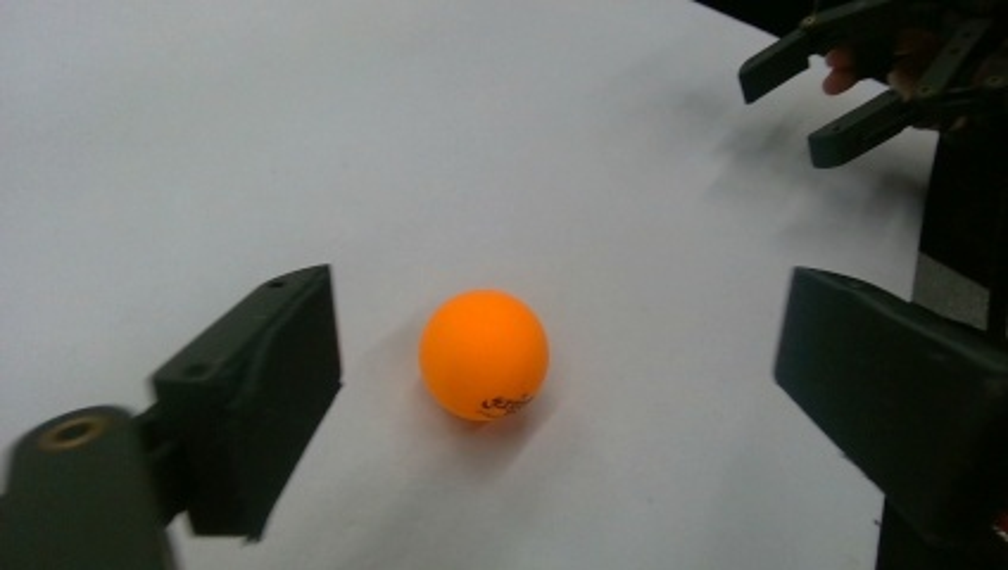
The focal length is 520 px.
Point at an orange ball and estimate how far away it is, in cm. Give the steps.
Pixel: (483, 347)
Edge pixels: (483, 290), (483, 419)
Size in the image = 419 - 290 = 129 px
Real size ≈ 3.8 cm
Distance = focal length * real size / size in the image = 520 * 3.8 / 129 = 15.3 cm
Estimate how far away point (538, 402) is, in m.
0.178
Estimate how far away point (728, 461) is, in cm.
17.7
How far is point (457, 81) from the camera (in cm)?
30.2
